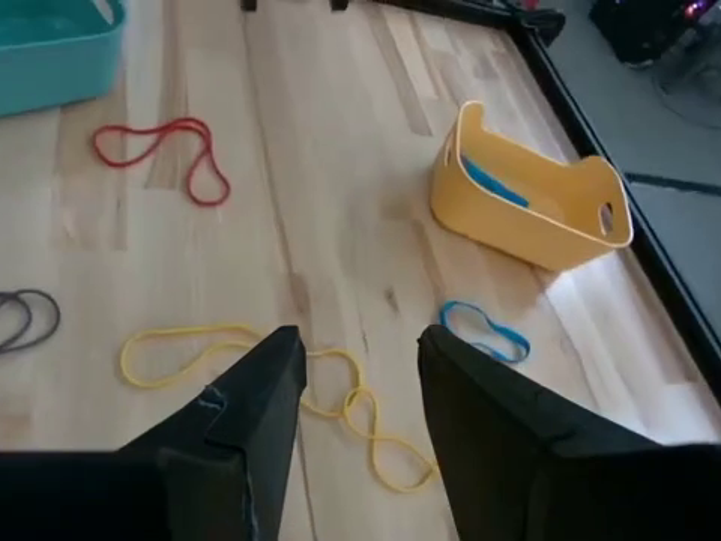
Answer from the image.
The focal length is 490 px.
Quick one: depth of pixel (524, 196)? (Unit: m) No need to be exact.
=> 0.45 m
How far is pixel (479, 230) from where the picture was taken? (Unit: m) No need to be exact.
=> 0.39 m
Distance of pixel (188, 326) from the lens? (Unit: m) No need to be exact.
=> 0.28 m
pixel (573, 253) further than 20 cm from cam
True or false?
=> true
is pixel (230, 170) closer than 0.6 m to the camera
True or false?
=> true
